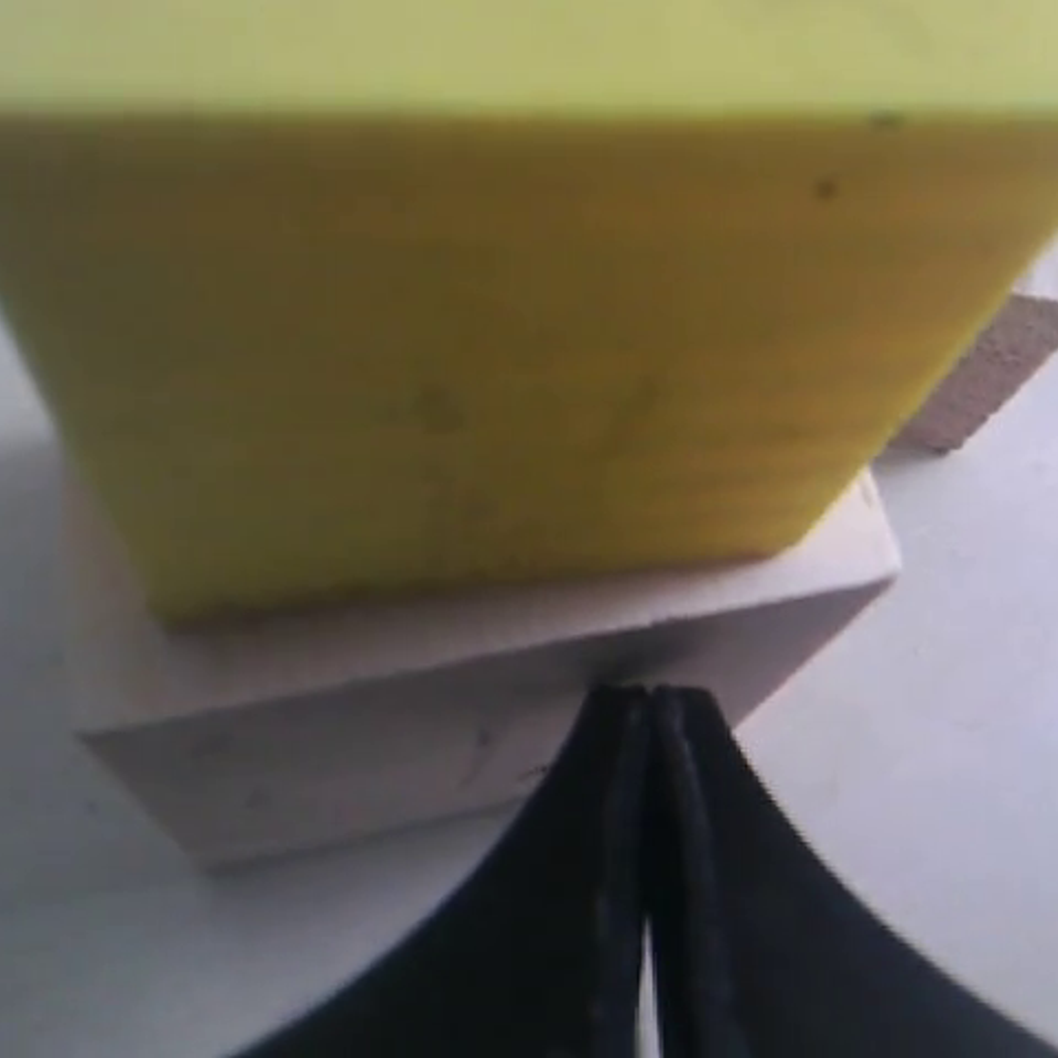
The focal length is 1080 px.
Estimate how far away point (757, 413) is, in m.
0.077
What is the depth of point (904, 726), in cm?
18.9
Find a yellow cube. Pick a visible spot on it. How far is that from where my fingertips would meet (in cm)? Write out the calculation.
Where the fingertips would meet: pixel (663, 769), depth ≈ 12.0 cm
Yellow cube: pixel (391, 296), depth ≈ 5.7 cm
Forward = object depth - fingertip depth = 5.7 - 12.0 = -6.3 cm
Right of the fingertips ≈ -1.5 cm
Down from the fingertips ≈ -4.1 cm
Distance = √(forward² + right² + down²) = √((-6.3)² + (-1.5)² + (-4.1)²) = 7.7 cm
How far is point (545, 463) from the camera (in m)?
0.077
